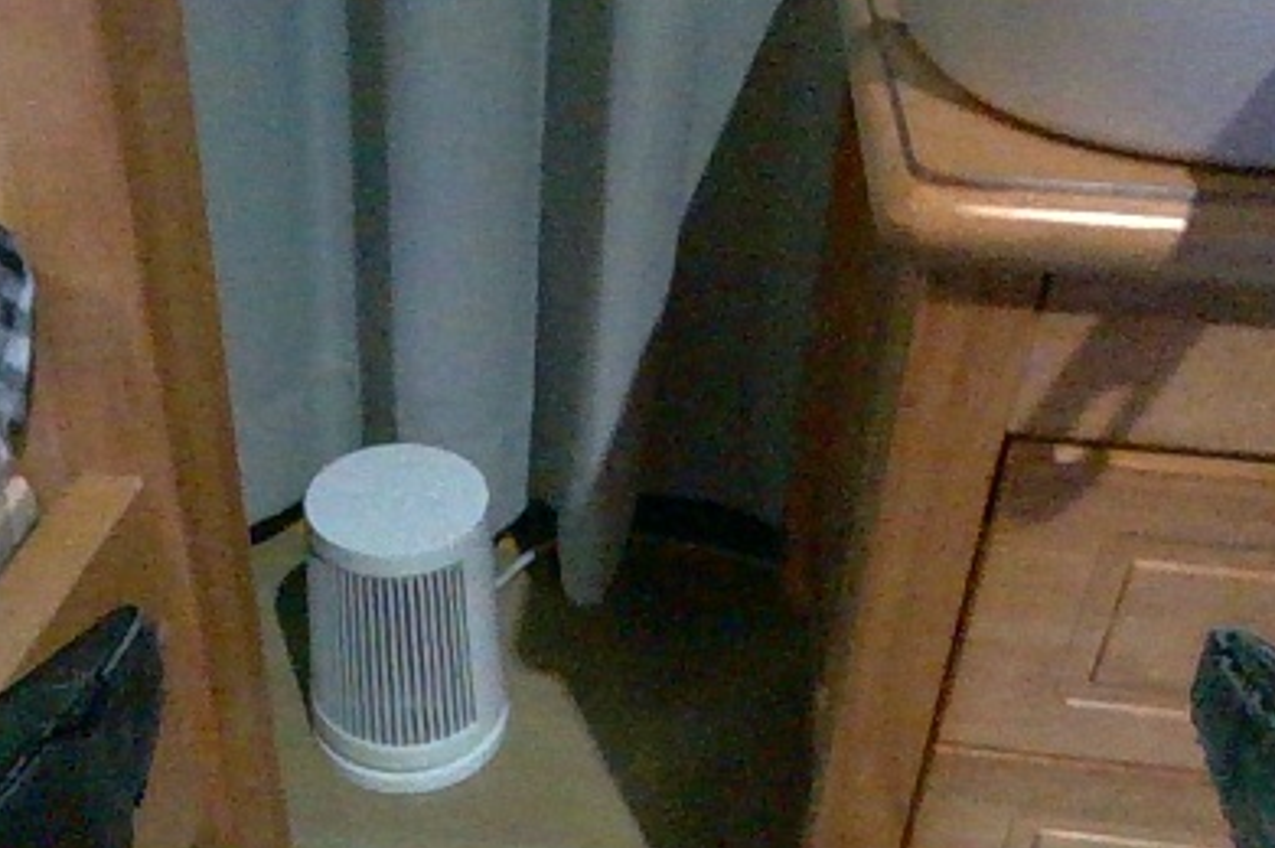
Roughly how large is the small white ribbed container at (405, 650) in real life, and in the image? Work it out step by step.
Real size ~ 21.9 cm
Edge pixels: (400, 444), (412, 790)
Apparent size = sqrt((412 - 400)**2 + (790 - 444)**2) = 346 px
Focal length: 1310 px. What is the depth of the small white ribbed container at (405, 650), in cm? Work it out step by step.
Distance from the camera = focal length * real size / apparent size = 1310 * 21.9 / 346 = 82.9 cm
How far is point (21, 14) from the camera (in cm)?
34.1
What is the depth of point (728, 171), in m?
0.846
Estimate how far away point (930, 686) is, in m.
0.504
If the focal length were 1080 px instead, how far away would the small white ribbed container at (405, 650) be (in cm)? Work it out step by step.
Distance from the camera = focal length * real size / apparent size = 1080 * 21.9 / 346 = 68.4 cm
